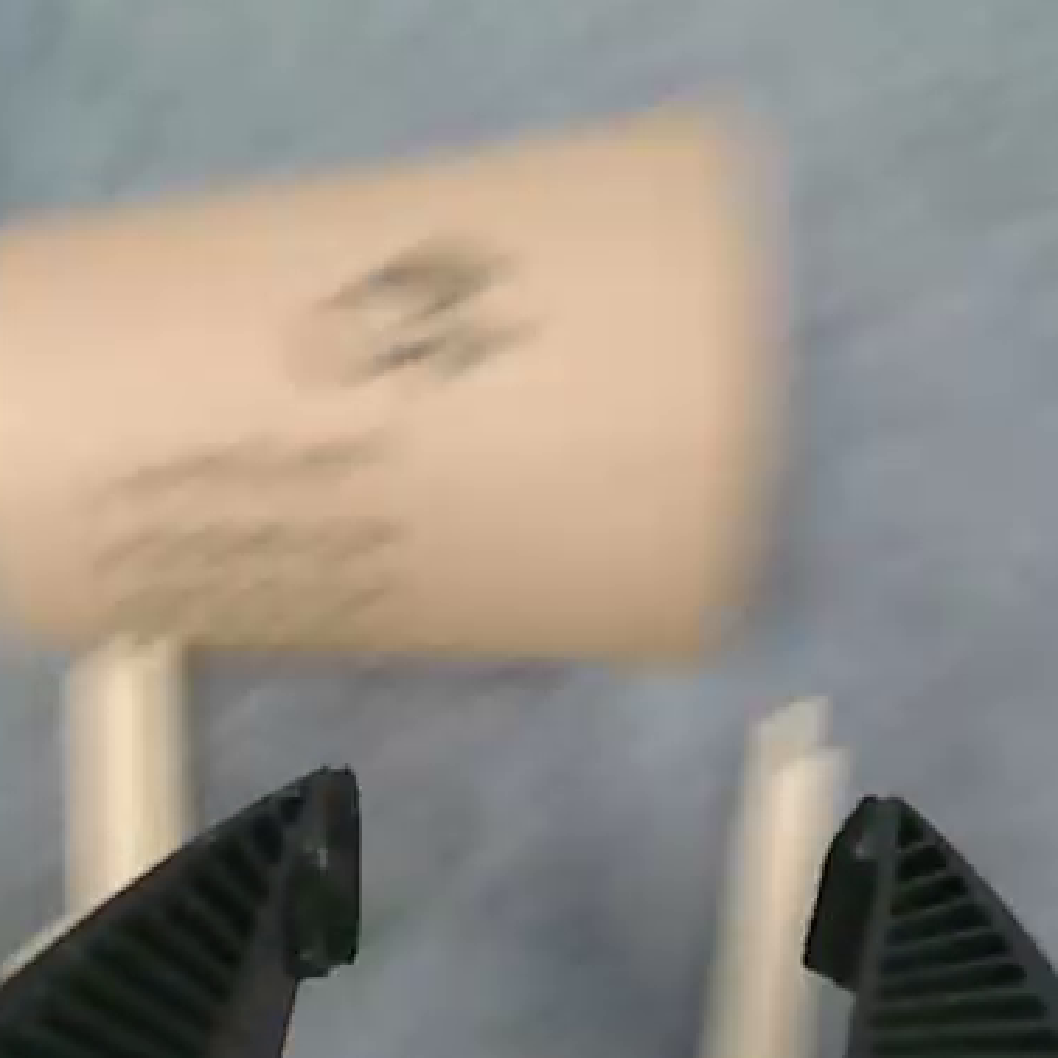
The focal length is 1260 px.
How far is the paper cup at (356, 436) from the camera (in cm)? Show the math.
Actual span ~ 5.8 cm
Edge pixels: (351, 650), (363, 173)
Apparent span = sqrt((363 - 351)**2 + (650 - 173)**2) = 477 px
Depth = focal length * actual span / apparent span = 1260 * 5.8 / 477 = 15.3 cm
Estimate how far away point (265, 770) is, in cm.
19.2
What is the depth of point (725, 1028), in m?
0.201
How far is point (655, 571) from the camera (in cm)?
14.6
